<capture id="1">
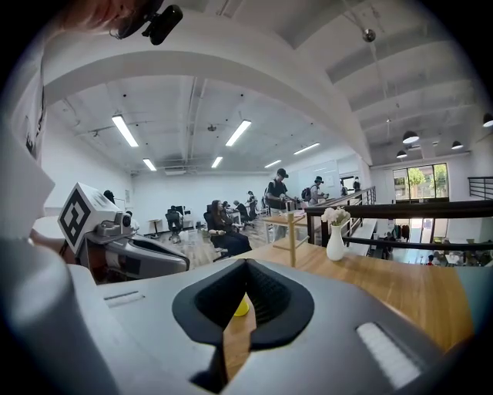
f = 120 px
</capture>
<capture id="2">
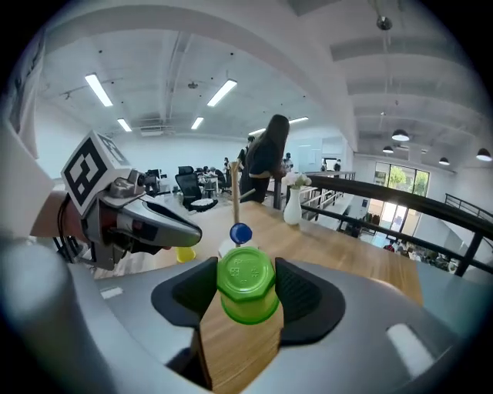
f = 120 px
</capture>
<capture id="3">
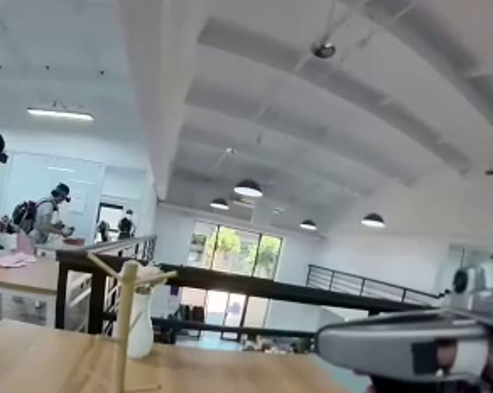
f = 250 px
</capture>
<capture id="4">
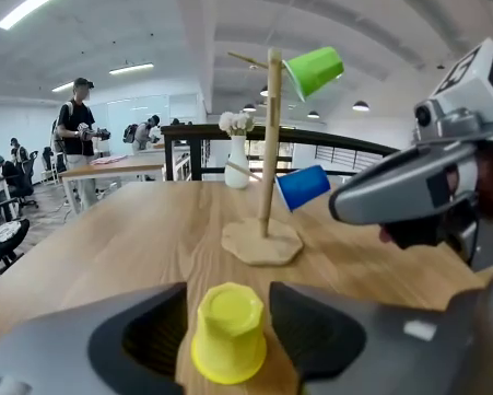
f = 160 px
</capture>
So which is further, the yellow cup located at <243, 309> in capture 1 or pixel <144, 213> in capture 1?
Pixel <144, 213> in capture 1
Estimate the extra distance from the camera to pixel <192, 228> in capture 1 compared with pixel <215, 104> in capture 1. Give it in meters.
Approximately 2.62 m
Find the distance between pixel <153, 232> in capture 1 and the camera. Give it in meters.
Approximately 4.39 m
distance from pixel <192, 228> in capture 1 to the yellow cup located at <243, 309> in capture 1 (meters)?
Approximately 5.40 m
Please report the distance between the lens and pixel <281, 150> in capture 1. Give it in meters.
Approximately 6.11 m
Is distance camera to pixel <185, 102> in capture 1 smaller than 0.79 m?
No
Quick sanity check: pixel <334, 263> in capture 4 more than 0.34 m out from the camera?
No
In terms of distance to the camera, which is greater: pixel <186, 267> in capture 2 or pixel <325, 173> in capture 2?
Pixel <325, 173> in capture 2
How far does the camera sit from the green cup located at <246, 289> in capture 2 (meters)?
Approximately 0.08 m
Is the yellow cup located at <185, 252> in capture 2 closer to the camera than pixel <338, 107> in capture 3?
Yes
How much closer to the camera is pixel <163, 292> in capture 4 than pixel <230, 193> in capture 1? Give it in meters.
5.68 m
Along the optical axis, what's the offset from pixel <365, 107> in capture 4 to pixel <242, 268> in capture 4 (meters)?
Approximately -3.87 m
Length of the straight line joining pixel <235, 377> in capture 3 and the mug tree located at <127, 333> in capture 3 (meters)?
Approximately 0.48 m
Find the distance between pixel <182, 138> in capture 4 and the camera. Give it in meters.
Approximately 0.79 m
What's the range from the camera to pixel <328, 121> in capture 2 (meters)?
Approximately 3.62 m
